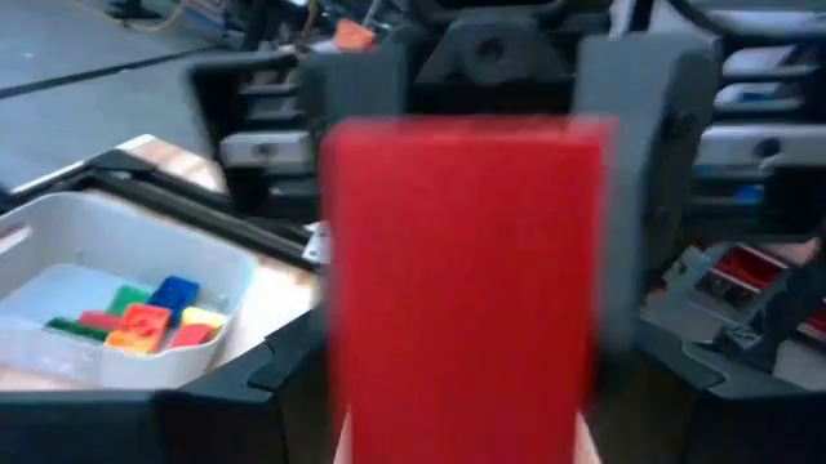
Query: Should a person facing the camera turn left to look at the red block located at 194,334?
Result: no
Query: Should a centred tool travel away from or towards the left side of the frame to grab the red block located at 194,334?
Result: towards
